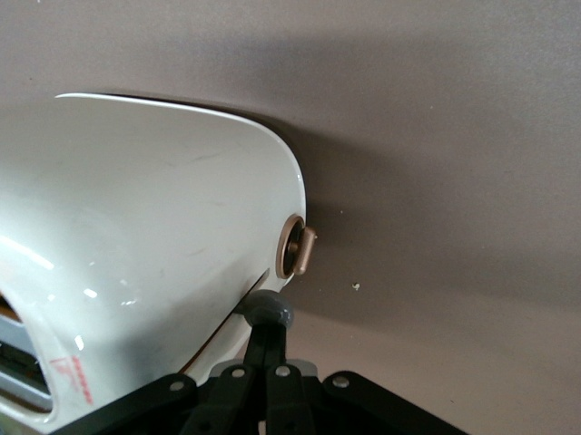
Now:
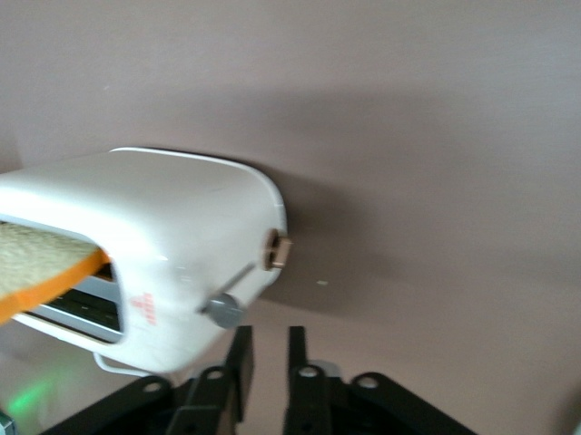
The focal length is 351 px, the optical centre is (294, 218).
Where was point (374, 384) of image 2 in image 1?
on the gripper
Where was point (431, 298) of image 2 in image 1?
[519, 315]
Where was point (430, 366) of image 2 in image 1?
[505, 400]
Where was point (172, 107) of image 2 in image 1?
[138, 32]
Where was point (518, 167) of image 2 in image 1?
out of view
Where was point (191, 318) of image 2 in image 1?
hidden
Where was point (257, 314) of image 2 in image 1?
hidden
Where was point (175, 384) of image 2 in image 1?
hidden
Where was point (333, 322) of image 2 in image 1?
[370, 337]
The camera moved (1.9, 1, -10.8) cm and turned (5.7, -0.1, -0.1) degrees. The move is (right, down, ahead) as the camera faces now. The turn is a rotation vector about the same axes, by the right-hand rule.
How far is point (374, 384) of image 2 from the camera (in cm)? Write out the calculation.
Match in image 1: it moves with the camera, so can't triangulate
Depth by eye ≈ 10.1 cm
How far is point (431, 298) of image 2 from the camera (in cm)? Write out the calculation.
Match in image 1: (519, 315)
Lens distortion: small
With the camera's turn undone = (519, 315) rotated by (-5.7, 0.1, 0.1) degrees = (527, 354)
Disparity in x = 527 - 431 = 96 px
Pixels from centre = 527 - 294 = 233 px
Depth = (focal length · move right - pixels from centre · move ahead) / disparity = (351 · 1.9 - 233 · (-10.8)) / 96 = (666.9 - (-2516.4)) / 96 = 3183.3 / 96 = 33.2 cm
